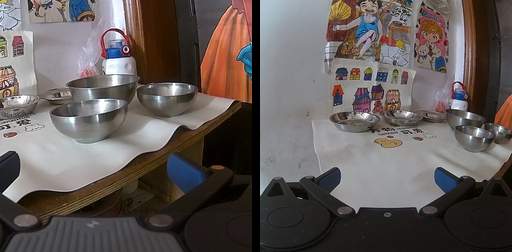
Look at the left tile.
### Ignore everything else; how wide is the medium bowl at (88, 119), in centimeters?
around 11.2 cm

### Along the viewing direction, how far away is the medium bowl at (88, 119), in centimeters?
around 33.2 cm

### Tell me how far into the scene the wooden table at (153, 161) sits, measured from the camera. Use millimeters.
around 295 mm

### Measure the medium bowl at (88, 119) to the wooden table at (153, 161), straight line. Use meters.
around 0.110 m

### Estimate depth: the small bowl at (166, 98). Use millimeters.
around 407 mm

